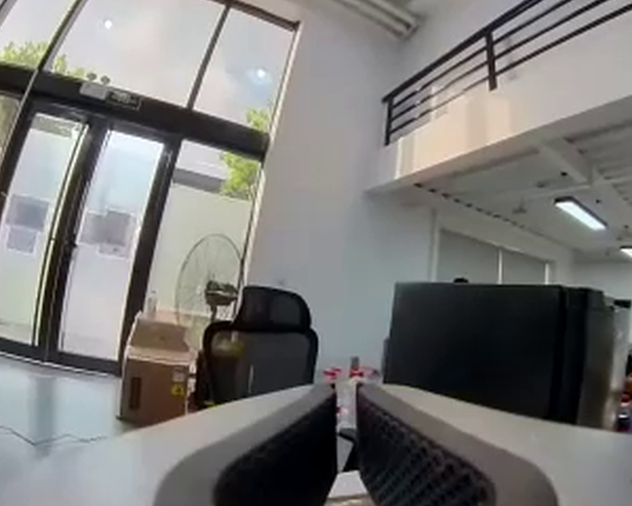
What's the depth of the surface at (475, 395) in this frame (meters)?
The surface at (475, 395) sits about 0.450 meters away.
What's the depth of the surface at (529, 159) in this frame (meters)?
The surface at (529, 159) sits about 2.374 meters away.
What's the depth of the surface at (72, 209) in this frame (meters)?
The surface at (72, 209) sits about 2.616 meters away.
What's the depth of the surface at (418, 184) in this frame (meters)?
The surface at (418, 184) sits about 3.641 meters away.
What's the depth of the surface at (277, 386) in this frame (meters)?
The surface at (277, 386) sits about 1.193 meters away.
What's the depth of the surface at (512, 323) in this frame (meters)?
The surface at (512, 323) sits about 0.418 meters away.
